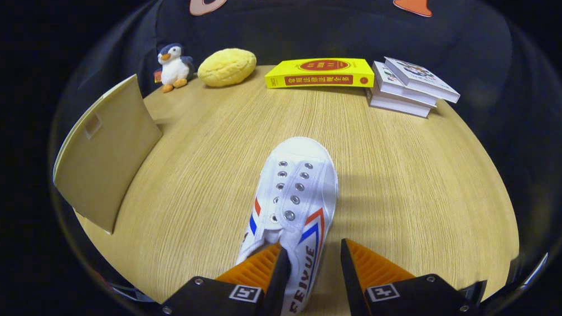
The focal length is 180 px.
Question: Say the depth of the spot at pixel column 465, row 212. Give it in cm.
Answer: 15.4 cm.

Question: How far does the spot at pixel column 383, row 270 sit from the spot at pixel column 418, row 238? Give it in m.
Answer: 0.131 m.

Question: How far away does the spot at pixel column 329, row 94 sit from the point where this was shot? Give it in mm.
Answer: 388 mm.

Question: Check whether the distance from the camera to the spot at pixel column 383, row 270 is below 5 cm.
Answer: No.

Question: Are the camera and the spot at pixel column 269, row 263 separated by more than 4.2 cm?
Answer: Yes.

